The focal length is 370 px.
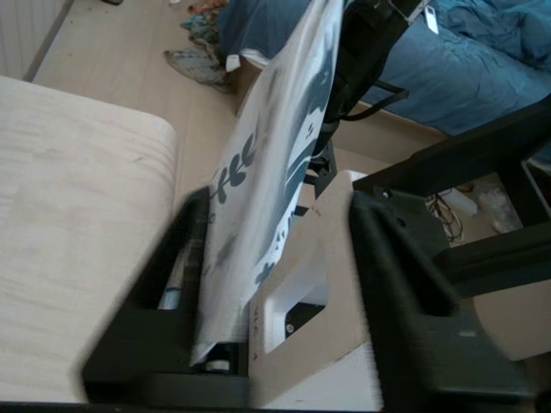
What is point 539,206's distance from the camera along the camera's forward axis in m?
0.23

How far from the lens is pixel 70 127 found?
35.0cm

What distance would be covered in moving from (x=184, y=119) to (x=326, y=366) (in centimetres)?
135.1

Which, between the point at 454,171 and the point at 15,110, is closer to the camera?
the point at 454,171

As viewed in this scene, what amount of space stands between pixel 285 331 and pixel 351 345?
211mm

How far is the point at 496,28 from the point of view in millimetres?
1697

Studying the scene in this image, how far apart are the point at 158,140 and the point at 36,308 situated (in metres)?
0.20

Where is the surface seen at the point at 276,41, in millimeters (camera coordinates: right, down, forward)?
(1, -570, 1291)

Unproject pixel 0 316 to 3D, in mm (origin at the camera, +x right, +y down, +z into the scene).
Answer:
(-186, 75, 237)

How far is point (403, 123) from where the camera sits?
1.64m

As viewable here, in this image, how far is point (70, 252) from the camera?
0.927 feet

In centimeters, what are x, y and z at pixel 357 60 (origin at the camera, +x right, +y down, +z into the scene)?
(10.2, -18.4, 47.9)

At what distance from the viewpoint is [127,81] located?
1438 millimetres

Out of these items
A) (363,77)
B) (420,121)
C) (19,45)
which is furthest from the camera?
(420,121)

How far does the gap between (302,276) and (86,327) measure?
0.643 feet

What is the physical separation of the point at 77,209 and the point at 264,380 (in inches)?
9.52

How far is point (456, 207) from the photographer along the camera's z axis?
188.8cm

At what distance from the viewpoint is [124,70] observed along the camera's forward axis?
1.47 meters

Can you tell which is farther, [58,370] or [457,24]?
[457,24]

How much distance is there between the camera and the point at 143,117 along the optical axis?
0.40 m

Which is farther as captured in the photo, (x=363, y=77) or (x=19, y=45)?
(x=19, y=45)

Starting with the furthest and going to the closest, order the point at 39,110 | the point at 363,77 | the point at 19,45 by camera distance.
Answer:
the point at 19,45 → the point at 363,77 → the point at 39,110

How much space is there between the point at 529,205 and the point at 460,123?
60.24 inches
